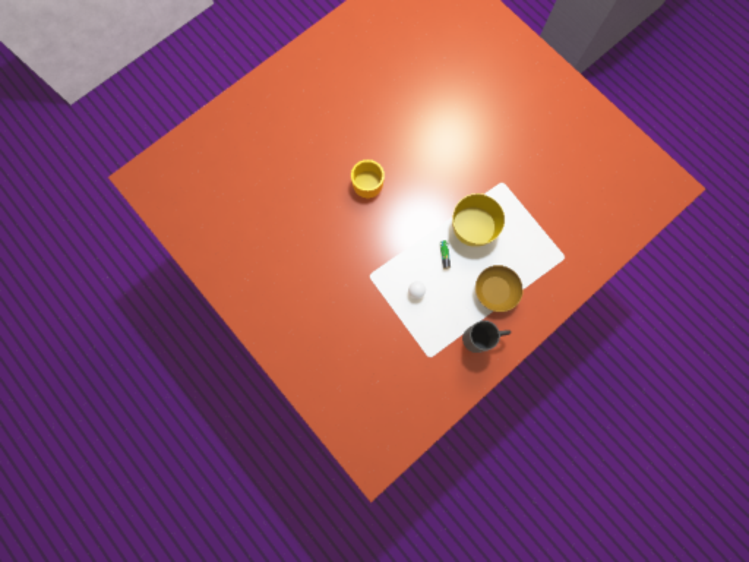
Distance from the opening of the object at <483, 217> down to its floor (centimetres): 6.1 centimetres
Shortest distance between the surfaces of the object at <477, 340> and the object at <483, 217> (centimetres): 18.7 centimetres
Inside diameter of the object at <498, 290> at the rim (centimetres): 11.2 centimetres
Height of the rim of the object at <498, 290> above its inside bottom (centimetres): 3.1 centimetres
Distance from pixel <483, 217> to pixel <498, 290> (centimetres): 19.2 centimetres
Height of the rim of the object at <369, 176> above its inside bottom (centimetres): 5.0 centimetres
